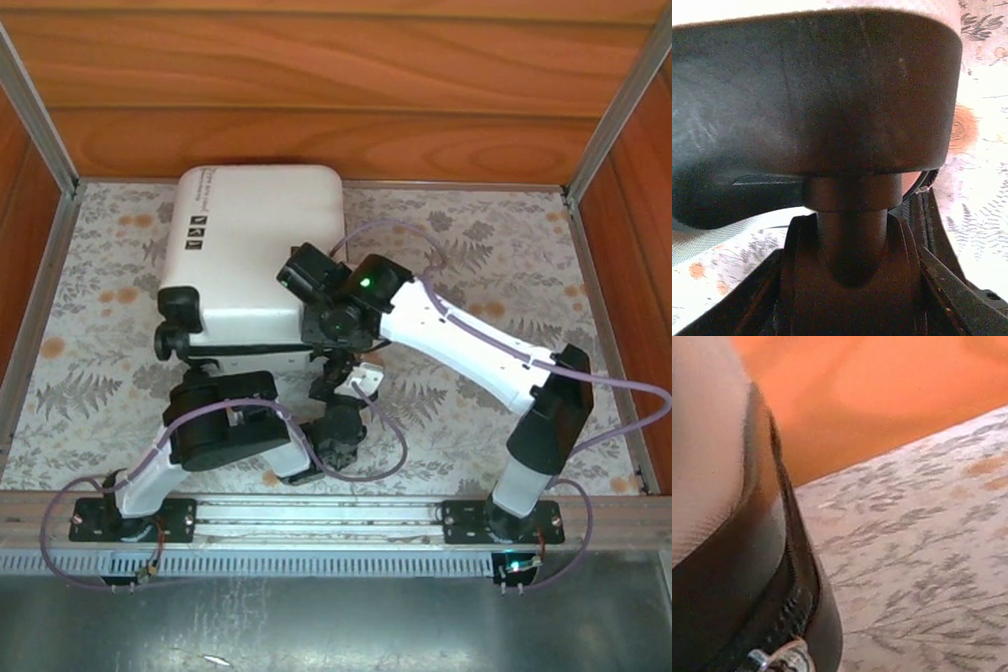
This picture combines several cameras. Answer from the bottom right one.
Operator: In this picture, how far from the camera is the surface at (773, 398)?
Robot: Roughly 0.573 m.
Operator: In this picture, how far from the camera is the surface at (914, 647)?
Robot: Roughly 0.278 m.
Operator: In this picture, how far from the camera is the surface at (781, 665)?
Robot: Roughly 0.094 m.
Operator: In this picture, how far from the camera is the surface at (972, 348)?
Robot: Roughly 0.580 m.
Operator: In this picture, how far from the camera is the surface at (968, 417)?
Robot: Roughly 0.602 m.
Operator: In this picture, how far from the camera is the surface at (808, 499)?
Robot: Roughly 0.522 m.
